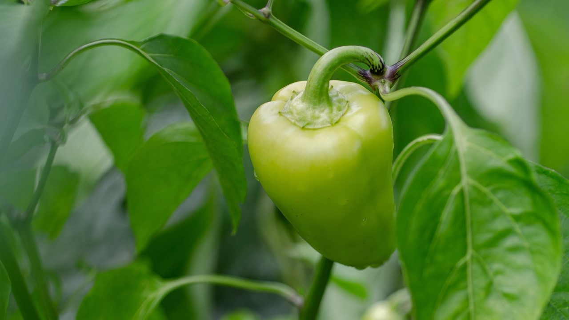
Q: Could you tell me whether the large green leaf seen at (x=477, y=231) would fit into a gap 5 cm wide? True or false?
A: False.
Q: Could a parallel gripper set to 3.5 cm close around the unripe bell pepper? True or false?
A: False.
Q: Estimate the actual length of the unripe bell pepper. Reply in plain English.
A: Roughly 9 cm.
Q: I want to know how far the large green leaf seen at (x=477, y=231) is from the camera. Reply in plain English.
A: About 33 cm.
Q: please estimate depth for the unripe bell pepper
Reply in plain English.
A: I'd estimate 34 cm.
